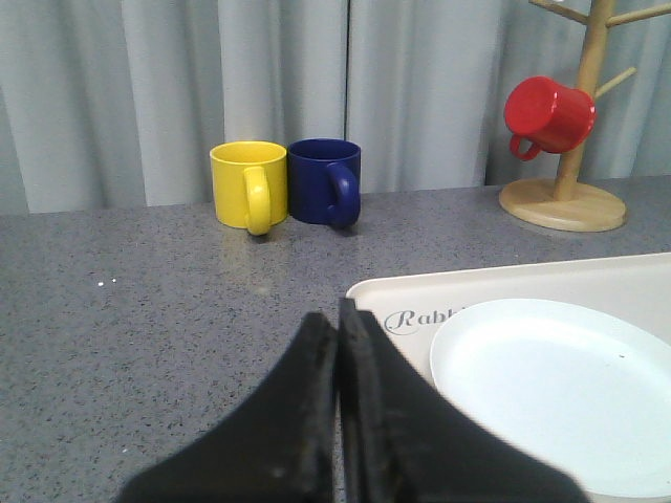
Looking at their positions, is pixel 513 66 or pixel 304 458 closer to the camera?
pixel 304 458

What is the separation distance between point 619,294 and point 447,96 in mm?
321

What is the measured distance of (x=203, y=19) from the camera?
608 mm

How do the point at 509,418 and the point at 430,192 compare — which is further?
the point at 430,192

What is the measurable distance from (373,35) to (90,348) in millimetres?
453

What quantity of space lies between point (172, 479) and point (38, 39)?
2.081 feet

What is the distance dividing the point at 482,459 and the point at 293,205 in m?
0.568

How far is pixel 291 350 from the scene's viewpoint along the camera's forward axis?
0.100 m

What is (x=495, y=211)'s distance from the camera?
25.70 inches

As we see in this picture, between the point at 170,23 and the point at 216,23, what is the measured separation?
0.171 ft

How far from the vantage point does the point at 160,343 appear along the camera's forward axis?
0.409m

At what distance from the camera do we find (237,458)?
0.063m

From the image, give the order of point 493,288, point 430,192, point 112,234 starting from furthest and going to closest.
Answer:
1. point 430,192
2. point 112,234
3. point 493,288

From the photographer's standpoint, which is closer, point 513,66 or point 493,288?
point 493,288

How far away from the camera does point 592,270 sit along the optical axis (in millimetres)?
510

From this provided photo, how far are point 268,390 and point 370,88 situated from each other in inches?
23.36

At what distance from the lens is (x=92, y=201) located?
0.657 meters

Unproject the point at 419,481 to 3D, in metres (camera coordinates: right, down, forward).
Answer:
(0.009, 0.028, 0.058)

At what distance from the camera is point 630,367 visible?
0.381 m

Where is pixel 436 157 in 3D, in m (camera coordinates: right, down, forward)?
(0.137, -0.096, 0.703)

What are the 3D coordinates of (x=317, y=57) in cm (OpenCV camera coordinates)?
(-2.3, -20.5, 61.9)

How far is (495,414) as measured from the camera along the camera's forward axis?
344mm

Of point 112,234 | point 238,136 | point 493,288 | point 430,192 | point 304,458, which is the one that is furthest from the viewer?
point 430,192
